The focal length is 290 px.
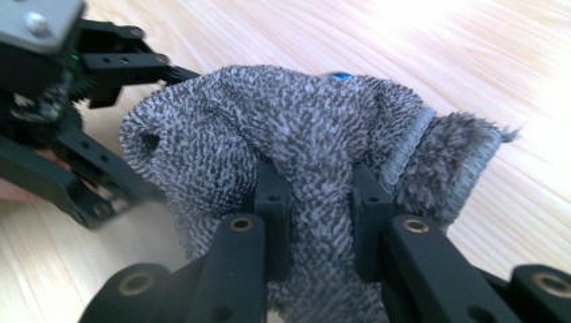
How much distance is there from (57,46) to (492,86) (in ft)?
0.829

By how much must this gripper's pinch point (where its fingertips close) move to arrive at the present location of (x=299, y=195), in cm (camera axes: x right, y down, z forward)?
(-0.5, 0.3, -3.1)

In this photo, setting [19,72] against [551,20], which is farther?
[551,20]

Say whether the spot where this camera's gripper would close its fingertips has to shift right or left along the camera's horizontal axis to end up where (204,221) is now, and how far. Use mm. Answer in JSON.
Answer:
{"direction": "left", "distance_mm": 34}

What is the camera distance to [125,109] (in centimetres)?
22.6

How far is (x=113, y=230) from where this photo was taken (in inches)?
7.29

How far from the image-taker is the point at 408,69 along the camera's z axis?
22.3 centimetres

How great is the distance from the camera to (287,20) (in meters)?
0.255

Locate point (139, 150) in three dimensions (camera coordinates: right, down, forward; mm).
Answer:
(-48, -4, 96)

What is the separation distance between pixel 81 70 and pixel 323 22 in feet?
0.614

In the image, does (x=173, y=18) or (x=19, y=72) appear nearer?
(x=19, y=72)

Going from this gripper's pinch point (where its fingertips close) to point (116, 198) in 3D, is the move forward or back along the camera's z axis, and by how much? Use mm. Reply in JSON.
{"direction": "forward", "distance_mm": 24}

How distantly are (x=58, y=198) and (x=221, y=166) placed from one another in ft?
0.284

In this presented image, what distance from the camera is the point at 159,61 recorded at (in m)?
0.179

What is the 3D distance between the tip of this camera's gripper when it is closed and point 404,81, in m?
0.149

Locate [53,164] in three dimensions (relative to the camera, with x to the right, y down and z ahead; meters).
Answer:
(-0.094, 0.002, 0.118)

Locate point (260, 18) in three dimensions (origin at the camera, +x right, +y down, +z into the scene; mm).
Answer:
(-22, -127, 259)

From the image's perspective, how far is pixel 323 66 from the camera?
23.0 centimetres

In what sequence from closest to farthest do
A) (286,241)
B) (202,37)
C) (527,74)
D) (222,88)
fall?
1. (286,241)
2. (222,88)
3. (527,74)
4. (202,37)

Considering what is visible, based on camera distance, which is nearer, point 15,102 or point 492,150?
point 492,150

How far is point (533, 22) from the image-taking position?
23.4 cm

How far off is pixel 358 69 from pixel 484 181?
0.116 metres

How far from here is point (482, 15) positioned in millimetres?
242

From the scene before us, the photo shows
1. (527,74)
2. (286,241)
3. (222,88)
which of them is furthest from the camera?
(527,74)

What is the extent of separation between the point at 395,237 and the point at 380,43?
0.689ft

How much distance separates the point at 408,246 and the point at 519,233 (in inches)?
6.05

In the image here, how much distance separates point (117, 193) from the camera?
0.437 ft
